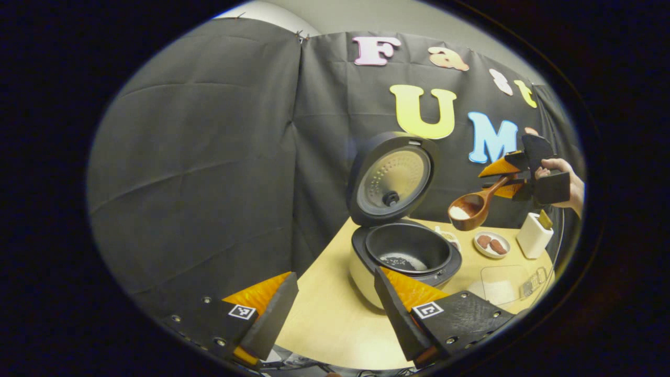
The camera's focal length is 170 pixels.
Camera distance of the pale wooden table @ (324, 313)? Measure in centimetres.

30.0 cm

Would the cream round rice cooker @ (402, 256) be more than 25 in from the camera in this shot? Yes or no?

no

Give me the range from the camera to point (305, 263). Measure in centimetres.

112.3 cm

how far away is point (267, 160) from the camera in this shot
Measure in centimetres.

75.3 cm

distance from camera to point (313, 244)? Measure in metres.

1.105 m

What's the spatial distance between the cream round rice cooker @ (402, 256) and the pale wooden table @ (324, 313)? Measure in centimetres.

29.6 cm

